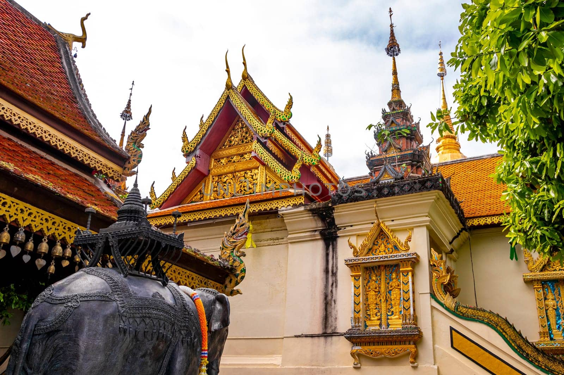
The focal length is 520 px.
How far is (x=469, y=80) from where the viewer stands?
19.7 ft

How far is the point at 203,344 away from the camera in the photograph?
3.42 m

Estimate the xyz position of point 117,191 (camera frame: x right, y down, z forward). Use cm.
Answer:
(-270, 6, 859)

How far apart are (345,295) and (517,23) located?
20.6ft

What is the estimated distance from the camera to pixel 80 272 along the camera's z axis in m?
3.18

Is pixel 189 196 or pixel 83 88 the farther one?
pixel 189 196

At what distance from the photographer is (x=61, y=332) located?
2775 mm

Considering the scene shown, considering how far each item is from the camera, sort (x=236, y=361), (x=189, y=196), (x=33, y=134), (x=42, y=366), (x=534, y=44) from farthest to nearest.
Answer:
(x=189, y=196), (x=236, y=361), (x=33, y=134), (x=534, y=44), (x=42, y=366)

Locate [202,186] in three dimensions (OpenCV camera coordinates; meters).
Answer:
(-1.76, -0.03, 11.61)

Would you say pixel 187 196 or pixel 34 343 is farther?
pixel 187 196

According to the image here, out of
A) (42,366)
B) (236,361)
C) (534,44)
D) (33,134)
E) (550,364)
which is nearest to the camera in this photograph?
(42,366)

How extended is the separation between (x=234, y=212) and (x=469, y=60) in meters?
6.60

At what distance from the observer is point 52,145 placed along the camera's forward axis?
641cm

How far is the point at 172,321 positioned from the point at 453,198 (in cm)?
744

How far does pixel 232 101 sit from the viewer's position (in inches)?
464

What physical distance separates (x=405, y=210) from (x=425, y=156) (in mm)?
2565

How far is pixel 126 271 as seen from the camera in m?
3.24

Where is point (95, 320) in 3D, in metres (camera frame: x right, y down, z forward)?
(-1.01, 0.72, 2.84)

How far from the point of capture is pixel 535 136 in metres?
4.77

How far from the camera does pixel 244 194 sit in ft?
36.0

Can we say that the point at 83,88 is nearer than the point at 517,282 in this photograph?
Yes

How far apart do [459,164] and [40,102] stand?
1002cm

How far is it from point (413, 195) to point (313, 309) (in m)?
2.71
